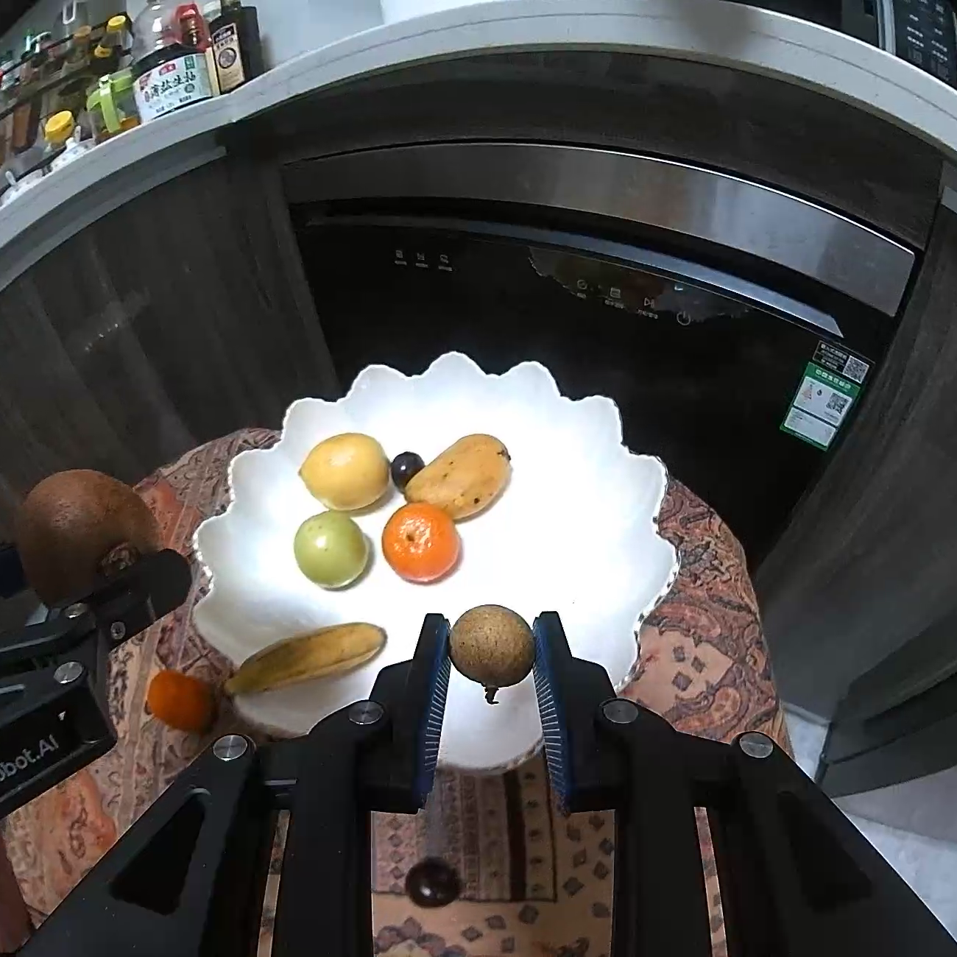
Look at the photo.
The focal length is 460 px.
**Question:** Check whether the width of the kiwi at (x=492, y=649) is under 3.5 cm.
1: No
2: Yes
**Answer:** 2

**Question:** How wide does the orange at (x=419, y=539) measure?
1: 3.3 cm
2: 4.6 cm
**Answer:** 2

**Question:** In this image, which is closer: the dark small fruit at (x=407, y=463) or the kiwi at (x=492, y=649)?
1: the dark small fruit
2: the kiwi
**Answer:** 2

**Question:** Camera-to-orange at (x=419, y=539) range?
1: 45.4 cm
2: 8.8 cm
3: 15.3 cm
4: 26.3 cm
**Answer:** 4

